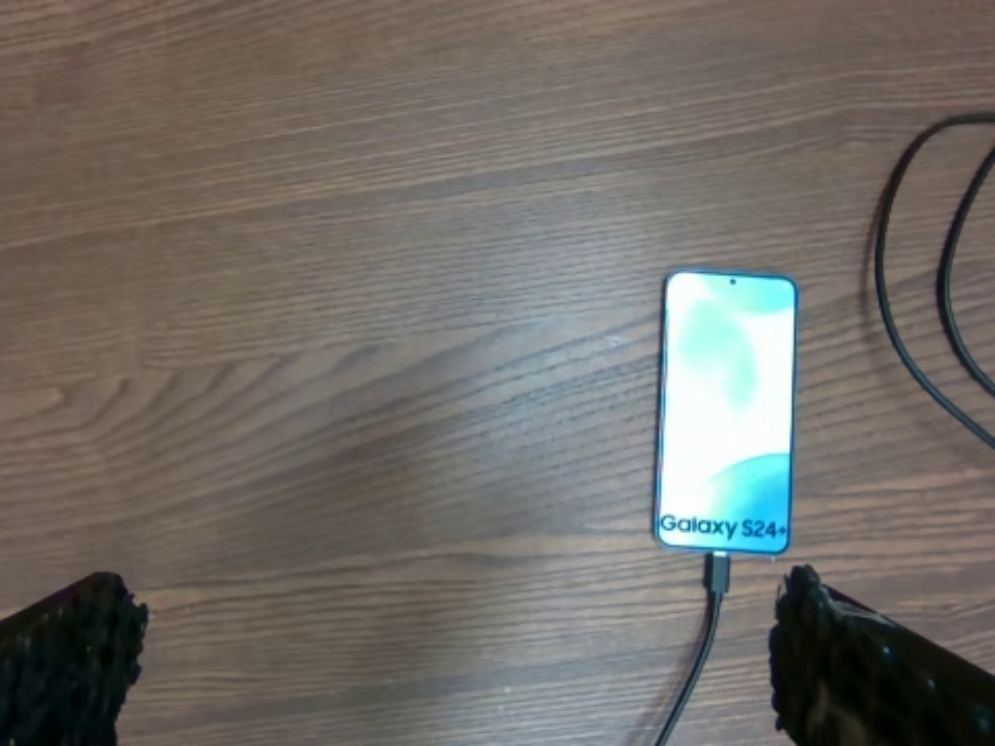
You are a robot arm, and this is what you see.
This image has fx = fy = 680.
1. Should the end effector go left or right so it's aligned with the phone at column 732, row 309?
right
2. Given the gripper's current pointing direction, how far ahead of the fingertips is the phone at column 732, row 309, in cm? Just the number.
29.3
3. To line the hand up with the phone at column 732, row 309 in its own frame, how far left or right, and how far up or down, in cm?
right: 15.4, down: 6.5
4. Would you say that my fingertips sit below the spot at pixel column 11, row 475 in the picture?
yes
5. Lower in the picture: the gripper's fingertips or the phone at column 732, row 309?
the gripper's fingertips
